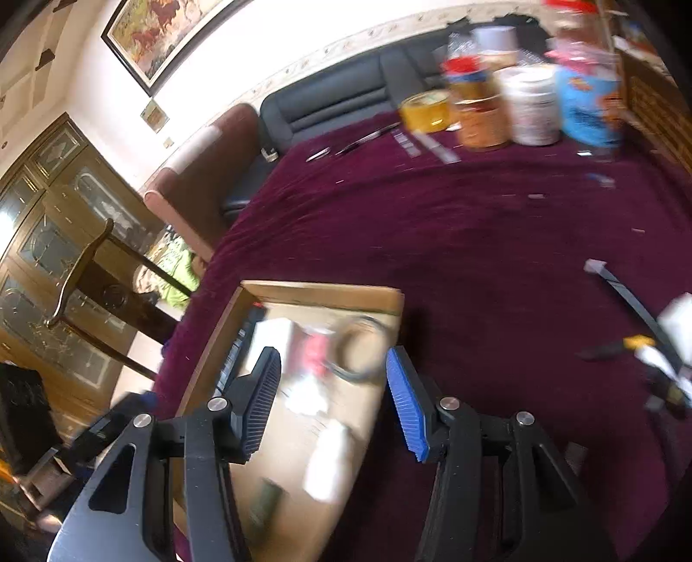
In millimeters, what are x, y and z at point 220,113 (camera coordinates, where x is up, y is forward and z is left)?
(1259, 1542, 817)

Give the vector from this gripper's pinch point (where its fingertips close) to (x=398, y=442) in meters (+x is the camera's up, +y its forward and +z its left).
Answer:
(-0.079, 0.036, -0.047)

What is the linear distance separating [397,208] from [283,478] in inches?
12.23

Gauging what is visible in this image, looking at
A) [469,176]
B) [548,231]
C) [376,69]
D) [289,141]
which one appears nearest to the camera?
[548,231]

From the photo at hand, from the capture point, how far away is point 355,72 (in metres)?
1.011

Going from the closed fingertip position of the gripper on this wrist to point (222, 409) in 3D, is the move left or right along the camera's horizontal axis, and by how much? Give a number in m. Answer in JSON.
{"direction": "left", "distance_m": 0.034}

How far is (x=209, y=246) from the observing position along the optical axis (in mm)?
1277

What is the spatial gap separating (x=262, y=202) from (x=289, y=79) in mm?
1348

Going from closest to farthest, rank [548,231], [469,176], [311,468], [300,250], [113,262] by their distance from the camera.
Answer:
[311,468] → [548,231] → [469,176] → [300,250] → [113,262]

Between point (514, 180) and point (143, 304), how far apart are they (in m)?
1.020

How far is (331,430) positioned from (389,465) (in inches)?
2.03

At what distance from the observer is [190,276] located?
57.31 inches

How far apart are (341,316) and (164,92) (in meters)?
2.337

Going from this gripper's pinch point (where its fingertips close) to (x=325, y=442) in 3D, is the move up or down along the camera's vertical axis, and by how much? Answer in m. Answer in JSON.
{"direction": "down", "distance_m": 0.081}

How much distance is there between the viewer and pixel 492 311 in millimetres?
187

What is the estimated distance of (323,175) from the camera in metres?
0.447

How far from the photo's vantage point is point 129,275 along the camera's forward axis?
2193 millimetres

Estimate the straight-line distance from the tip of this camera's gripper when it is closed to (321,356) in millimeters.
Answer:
103

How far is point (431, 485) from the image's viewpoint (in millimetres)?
135

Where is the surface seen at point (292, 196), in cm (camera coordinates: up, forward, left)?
(15.7, 45.3, 7.1)

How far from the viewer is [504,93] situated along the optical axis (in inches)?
9.02

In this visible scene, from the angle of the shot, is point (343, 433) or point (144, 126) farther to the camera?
point (144, 126)

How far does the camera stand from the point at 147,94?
4.539 ft

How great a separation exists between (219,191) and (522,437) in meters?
1.513

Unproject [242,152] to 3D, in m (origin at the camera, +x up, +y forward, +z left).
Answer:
(0.787, 1.391, 0.534)

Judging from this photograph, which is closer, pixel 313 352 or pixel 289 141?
pixel 313 352
